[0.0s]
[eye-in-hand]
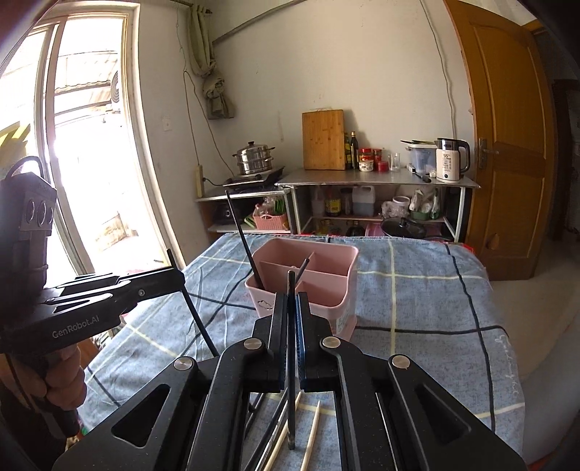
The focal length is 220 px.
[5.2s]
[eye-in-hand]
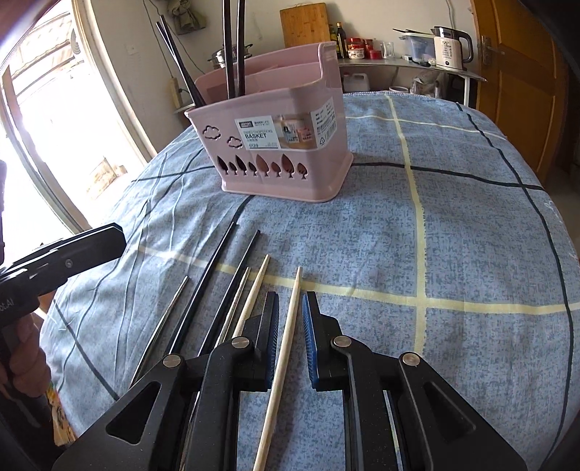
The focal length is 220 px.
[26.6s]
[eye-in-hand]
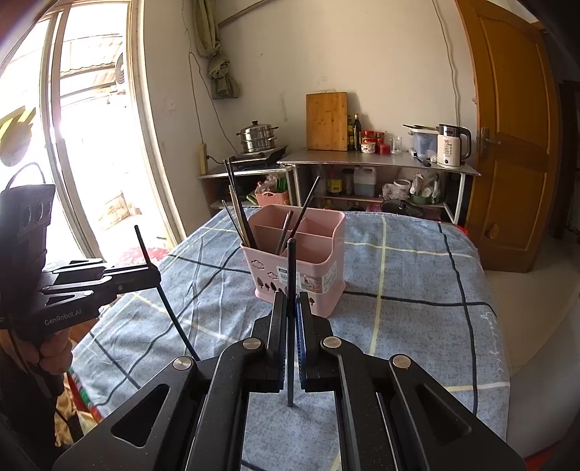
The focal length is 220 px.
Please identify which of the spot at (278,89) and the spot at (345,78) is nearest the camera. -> Pretty sure it's the spot at (345,78).
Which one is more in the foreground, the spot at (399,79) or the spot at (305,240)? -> Pretty sure it's the spot at (305,240).
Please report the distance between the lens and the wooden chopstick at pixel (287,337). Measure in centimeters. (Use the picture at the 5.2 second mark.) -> 12.9 centimeters.
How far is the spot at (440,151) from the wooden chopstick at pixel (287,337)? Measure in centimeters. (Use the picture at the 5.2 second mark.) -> 26.9 centimeters
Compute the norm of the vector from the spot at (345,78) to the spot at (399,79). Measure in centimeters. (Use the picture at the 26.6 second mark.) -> Approximately 38.9 centimeters.
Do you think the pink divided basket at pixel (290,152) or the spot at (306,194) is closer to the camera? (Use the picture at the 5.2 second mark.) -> The pink divided basket at pixel (290,152) is the nearer one.
